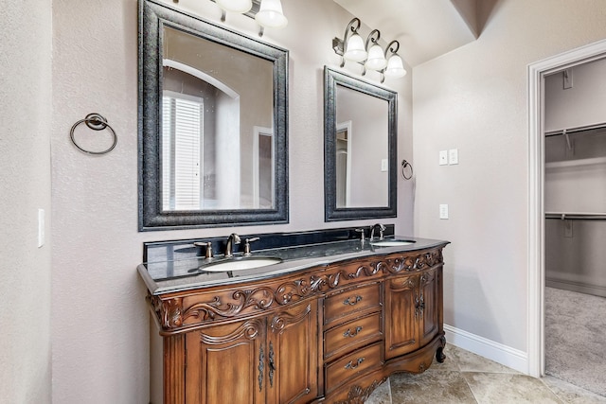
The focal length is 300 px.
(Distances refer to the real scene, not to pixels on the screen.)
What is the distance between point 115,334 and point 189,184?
75 cm

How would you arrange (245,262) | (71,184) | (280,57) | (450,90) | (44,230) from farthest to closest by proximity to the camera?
(450,90) → (280,57) → (245,262) → (71,184) → (44,230)

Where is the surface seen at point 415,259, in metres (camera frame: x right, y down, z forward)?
(0.69, 0.35, 1.82)

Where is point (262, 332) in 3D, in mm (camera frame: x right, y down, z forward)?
(-162, 526, 1190)

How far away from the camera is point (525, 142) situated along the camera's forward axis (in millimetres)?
2008

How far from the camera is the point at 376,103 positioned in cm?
241

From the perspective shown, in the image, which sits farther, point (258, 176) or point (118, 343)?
point (258, 176)

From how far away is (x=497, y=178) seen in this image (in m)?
2.15

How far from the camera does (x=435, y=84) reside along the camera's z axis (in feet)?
8.27

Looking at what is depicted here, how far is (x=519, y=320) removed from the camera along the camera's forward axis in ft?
6.72

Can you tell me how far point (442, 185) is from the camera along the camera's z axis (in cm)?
247

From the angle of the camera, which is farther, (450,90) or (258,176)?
(450,90)

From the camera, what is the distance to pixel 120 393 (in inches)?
52.7

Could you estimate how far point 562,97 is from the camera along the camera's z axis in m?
3.49

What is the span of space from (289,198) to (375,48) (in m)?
1.28

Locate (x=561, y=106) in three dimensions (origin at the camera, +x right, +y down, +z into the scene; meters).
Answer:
(3.06, -1.13, 3.49)

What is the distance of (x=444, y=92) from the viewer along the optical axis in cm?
245

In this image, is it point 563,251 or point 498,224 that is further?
point 563,251

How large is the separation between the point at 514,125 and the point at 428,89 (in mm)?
778

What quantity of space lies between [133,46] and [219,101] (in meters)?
0.45

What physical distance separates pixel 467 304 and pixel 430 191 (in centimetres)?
94

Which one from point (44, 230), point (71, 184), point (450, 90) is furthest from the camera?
point (450, 90)

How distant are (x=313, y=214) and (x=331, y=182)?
27 cm
